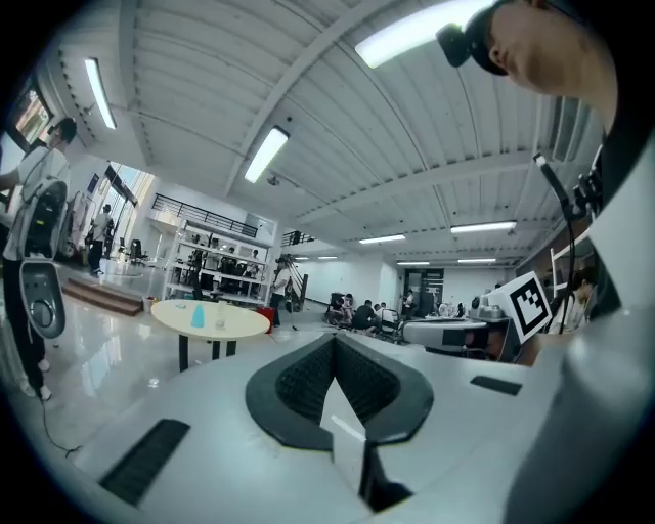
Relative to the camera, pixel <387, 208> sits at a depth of 116.4 in.
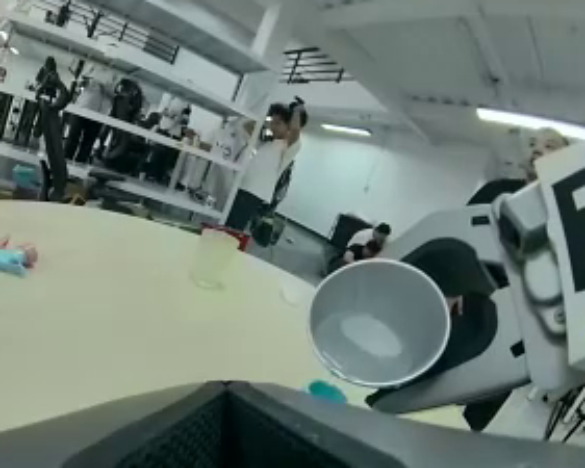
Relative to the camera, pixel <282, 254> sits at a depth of 163.8 in.
